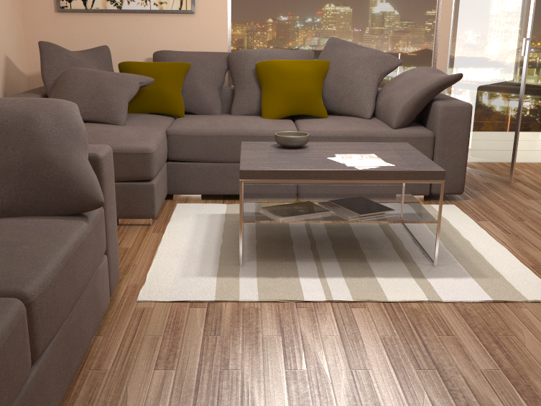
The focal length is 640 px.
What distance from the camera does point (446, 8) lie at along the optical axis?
19.6 ft

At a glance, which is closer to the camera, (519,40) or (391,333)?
(391,333)

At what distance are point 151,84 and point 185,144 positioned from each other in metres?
0.89

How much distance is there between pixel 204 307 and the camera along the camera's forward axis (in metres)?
3.05

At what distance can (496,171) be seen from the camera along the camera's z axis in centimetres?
572

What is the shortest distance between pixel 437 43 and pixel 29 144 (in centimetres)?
454

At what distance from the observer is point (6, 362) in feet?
5.38

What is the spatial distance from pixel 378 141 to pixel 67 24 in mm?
3142

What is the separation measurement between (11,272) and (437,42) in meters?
5.05

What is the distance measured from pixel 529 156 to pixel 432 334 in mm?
4546

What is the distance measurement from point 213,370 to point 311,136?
262 centimetres

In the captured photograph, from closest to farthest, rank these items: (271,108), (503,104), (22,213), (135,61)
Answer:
(22,213), (271,108), (503,104), (135,61)

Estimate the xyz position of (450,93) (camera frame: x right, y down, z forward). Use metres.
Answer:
(1.72, -1.04, 6.14)

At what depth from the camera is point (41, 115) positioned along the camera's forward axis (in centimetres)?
266

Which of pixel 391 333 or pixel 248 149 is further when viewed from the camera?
pixel 248 149

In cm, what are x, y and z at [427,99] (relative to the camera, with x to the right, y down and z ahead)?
(119, -79, 488)

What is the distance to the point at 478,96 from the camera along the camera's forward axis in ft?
19.1

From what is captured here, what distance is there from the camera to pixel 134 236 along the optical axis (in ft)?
13.3

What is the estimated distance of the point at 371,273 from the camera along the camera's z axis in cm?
347

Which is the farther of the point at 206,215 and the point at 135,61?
the point at 135,61

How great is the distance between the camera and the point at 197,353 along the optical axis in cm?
262

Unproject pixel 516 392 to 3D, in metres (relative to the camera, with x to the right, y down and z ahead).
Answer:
(0.92, 0.71, 2.38)

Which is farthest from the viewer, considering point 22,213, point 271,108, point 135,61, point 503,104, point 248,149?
point 135,61
